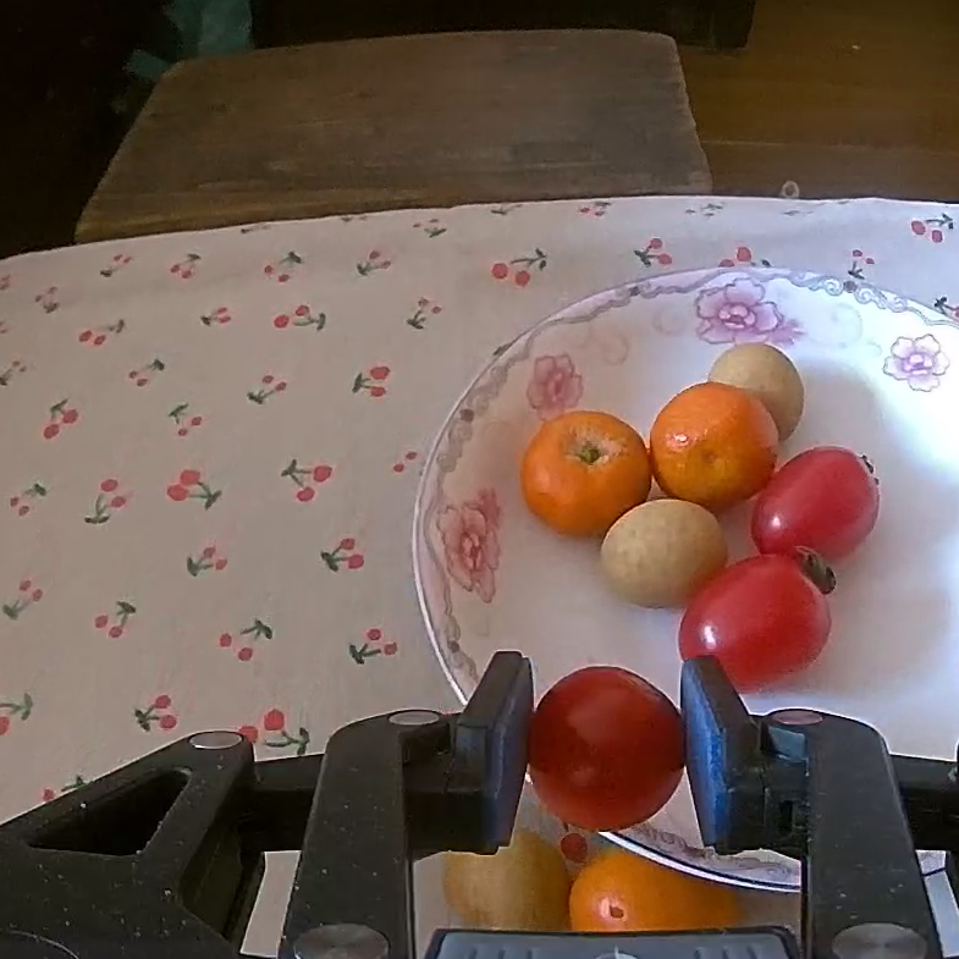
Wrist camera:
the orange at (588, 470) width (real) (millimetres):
33
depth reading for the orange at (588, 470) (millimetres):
230
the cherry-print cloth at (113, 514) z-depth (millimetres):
247
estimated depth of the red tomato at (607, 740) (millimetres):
141
